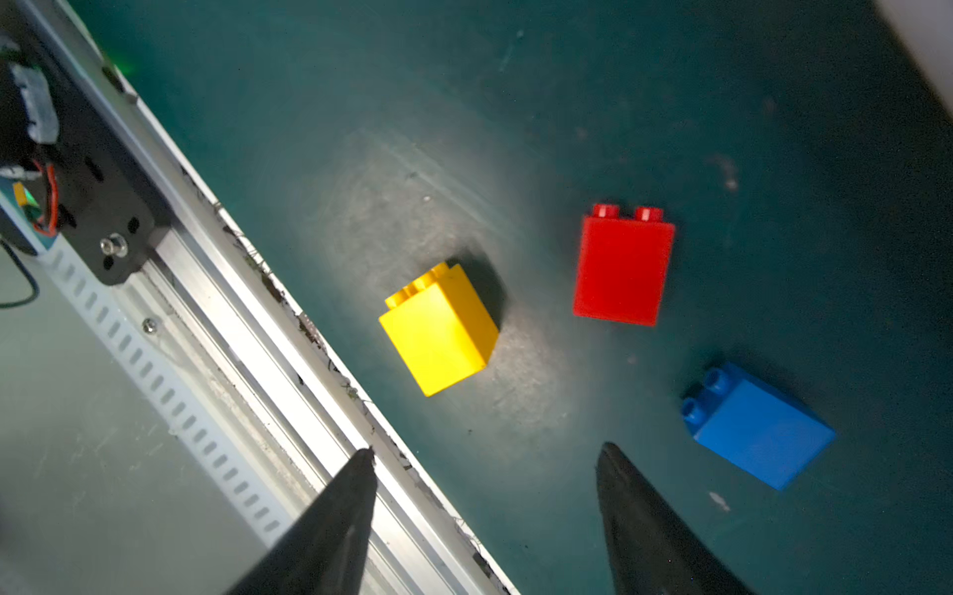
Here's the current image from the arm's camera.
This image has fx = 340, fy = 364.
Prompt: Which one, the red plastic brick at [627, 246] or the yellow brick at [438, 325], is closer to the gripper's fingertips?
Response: The yellow brick

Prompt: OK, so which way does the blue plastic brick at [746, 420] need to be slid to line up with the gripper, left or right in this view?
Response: Left

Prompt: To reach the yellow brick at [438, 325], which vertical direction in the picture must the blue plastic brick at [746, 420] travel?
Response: Up

